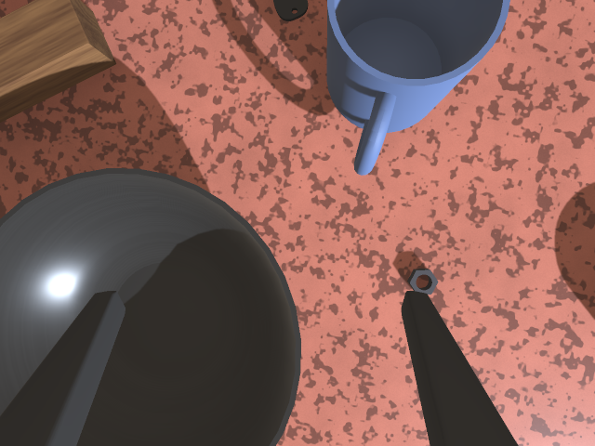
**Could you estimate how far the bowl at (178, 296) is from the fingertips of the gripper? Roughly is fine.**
Distance is 19 centimetres.

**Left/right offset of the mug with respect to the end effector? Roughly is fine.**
That's 8 centimetres right.

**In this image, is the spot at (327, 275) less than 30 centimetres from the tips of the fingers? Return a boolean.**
True

